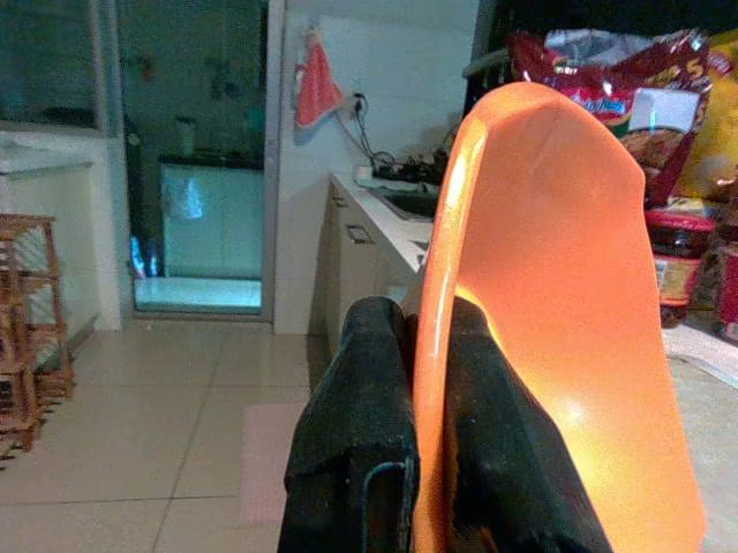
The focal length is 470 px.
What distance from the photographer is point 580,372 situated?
190 millimetres

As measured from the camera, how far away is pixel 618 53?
48.4 cm

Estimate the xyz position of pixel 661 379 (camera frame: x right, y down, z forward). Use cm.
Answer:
(11.7, 4.2, 19.0)

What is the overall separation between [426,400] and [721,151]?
0.574 meters

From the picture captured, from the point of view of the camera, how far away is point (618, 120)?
0.449m

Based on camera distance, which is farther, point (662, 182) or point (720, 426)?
point (662, 182)

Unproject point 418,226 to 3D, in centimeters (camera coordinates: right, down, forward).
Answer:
(8.3, -9.0, 86.5)

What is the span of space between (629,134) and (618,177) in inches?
13.61

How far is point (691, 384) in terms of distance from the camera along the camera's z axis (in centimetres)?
34.9

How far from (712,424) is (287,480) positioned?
1.065 ft

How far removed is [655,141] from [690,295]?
0.154 m

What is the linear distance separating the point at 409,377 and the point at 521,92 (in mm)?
67

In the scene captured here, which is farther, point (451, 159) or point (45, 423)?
point (45, 423)

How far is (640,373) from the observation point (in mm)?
191

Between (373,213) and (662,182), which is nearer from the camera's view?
(662,182)

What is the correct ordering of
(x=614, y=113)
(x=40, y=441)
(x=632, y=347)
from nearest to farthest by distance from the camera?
(x=632, y=347)
(x=614, y=113)
(x=40, y=441)

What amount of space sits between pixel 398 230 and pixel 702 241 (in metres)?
0.462

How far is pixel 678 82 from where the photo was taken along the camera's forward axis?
0.450 m

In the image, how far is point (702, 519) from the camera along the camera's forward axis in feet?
0.580

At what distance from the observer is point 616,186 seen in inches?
6.42

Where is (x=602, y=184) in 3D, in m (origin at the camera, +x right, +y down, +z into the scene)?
(0.078, -0.031, 0.160)

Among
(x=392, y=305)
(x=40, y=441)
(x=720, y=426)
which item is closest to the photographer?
(x=392, y=305)

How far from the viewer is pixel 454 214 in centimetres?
7.2
